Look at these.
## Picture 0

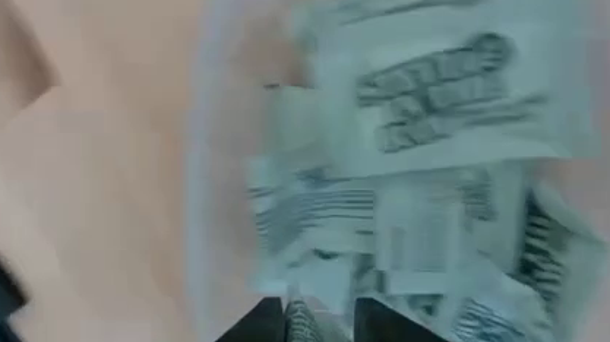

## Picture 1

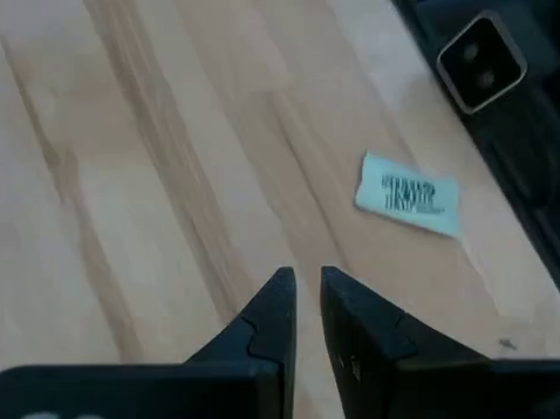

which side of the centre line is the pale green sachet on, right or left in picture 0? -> right
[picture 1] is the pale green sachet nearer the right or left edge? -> right
